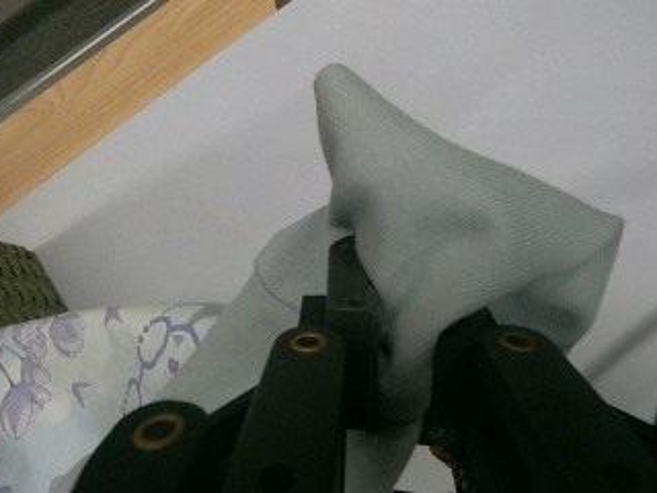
The pale grey cloth at column 458, row 237 and the spot at pixel column 306, row 144 are 30.5 centimeters apart.
The 3D distance between the spot at pixel column 501, row 348 and the spot at pixel column 148, row 422 comes to 5.3 centimeters.
From where the picture was taken, the spot at pixel column 339, row 288 is about 8.9 centimeters away.
Measured from the camera, the spot at pixel column 148, row 422 is 6.1 centimeters away.
The camera's distance to the pale grey cloth at column 458, row 237 comes out to 8.6 centimeters.
The depth of the spot at pixel column 306, row 144 exceeds that of the spot at pixel column 440, row 368 by 29.8 centimeters.
The camera sees the spot at pixel column 608, row 89 at a depth of 35.6 centimeters.
Out of the spot at pixel column 637, row 79 and the spot at pixel column 501, row 348, closest to the camera is the spot at pixel column 501, row 348.
